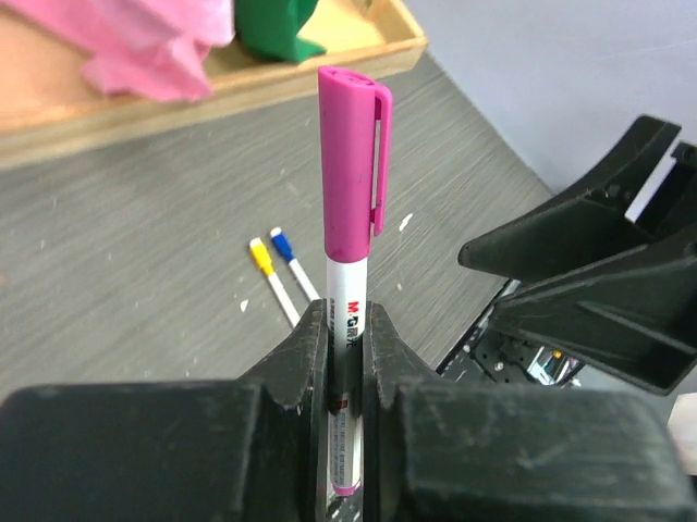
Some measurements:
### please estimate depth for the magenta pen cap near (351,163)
9.2 cm

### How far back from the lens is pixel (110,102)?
39.4 cm

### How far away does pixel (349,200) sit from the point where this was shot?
9.6 cm

